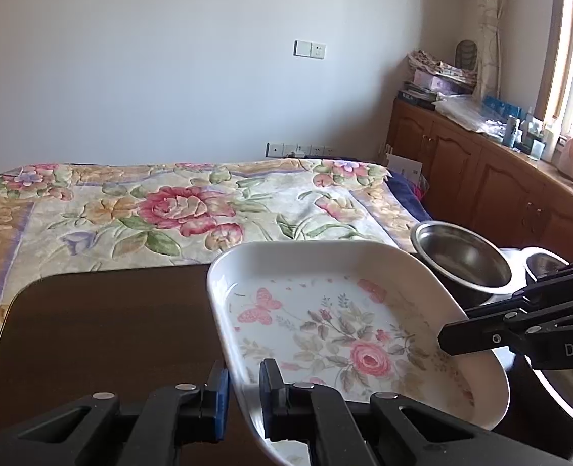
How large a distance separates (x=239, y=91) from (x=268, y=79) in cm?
17.0

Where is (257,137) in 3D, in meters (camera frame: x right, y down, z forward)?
(-0.154, -0.538, 2.072)

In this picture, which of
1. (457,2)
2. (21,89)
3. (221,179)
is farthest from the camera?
(457,2)

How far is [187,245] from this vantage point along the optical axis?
0.869 m

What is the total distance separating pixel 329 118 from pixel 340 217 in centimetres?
121.0

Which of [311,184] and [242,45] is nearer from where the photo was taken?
[311,184]

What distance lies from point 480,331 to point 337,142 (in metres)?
2.154

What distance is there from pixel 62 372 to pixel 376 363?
21.6 cm

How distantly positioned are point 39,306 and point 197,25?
1.787m

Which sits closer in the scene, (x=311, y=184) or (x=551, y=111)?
(x=311, y=184)

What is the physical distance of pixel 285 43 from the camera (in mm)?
1842

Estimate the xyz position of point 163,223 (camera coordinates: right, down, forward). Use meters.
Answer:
(-0.314, -0.028, 0.937)

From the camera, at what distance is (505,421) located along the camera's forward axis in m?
0.242

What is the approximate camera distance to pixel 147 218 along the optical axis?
95.2 cm

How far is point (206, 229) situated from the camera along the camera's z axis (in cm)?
94.9

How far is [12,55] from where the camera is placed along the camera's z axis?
136.0cm

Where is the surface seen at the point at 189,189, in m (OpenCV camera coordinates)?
(-0.291, -0.135, 1.125)

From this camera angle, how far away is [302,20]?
1800 millimetres

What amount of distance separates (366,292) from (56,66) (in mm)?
1937

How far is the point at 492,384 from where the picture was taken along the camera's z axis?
6.41 inches

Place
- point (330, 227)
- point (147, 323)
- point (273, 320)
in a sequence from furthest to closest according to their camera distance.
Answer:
1. point (330, 227)
2. point (147, 323)
3. point (273, 320)

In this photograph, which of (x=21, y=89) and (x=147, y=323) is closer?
(x=147, y=323)

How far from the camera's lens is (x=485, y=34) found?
5.512ft
